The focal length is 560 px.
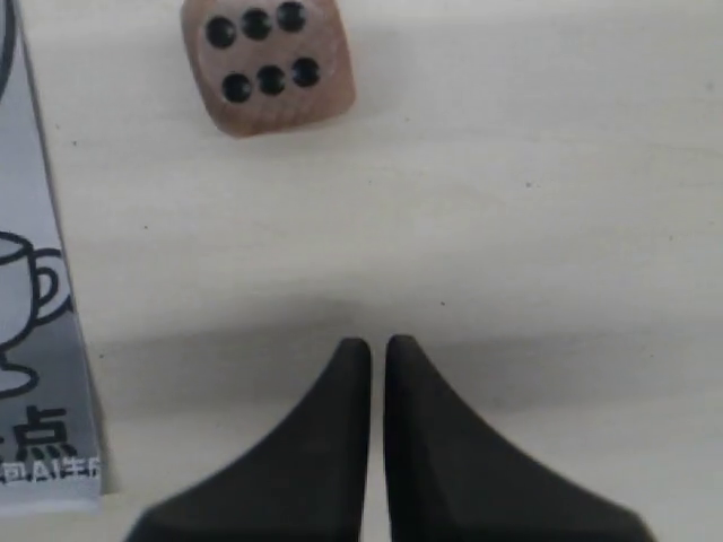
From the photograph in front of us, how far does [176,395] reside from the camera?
0.500 ft

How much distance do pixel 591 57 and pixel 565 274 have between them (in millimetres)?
58

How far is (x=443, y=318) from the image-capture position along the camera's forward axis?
0.510ft

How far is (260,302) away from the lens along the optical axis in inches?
5.85

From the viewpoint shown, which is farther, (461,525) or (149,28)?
(149,28)

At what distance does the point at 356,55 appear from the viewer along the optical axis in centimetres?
13.7

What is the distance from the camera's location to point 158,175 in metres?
0.138

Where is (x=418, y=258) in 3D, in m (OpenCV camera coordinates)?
(0.016, 0.003, 0.150)

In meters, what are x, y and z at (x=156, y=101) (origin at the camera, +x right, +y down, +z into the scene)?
(-0.049, -0.035, 0.134)

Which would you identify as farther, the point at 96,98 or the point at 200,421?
the point at 200,421

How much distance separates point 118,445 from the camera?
15.4cm

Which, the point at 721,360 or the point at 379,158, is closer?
the point at 379,158

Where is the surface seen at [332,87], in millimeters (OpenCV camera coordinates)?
(-5, -32, 112)

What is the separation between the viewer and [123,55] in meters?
0.132

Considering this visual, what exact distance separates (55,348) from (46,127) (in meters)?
0.056

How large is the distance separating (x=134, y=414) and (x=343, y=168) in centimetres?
8.8

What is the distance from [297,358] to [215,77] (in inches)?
3.09

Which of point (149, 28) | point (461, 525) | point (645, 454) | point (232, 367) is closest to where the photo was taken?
point (461, 525)

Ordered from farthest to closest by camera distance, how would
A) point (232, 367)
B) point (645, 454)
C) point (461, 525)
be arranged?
point (645, 454)
point (232, 367)
point (461, 525)

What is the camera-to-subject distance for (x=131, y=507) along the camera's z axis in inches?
6.28

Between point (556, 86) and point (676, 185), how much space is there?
0.145 ft

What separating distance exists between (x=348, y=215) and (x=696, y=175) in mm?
95

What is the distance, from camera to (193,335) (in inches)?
5.86
